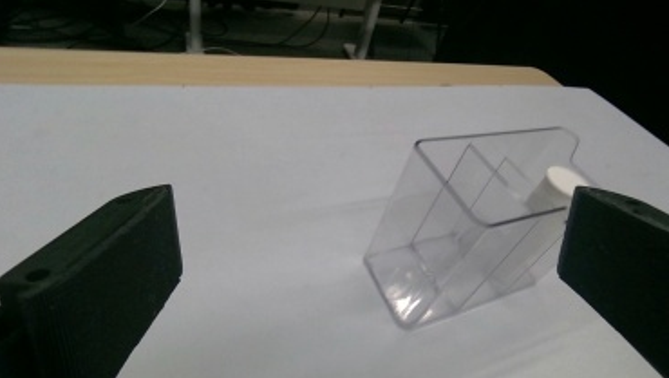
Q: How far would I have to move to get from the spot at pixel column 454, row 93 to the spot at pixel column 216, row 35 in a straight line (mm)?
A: 1595 millimetres
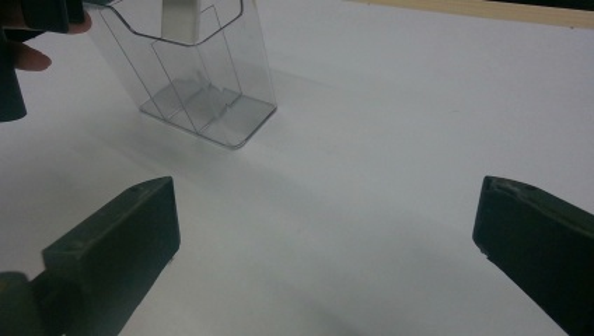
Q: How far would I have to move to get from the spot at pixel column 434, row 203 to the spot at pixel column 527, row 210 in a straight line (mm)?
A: 119 millimetres
